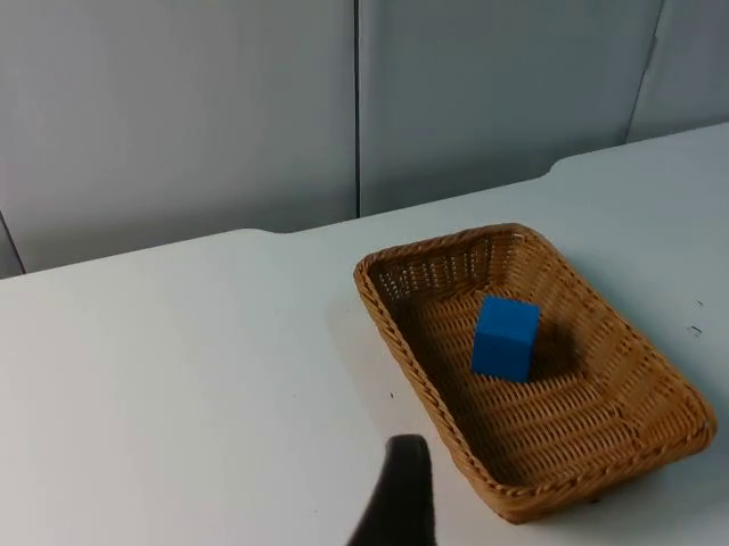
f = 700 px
Tell me which is smaller in real life, the basket at (604, 414) or the blue cube at (507, 324).
Answer: The blue cube.
The blue cube at (507, 324) won't move. To reach it, does the basket at (604, 414) go up or down in the image?
Answer: Up.
To be horizontally centred in the wrist-camera photo, does the blue cube at (507, 324) need to move right or left?
Answer: Left.
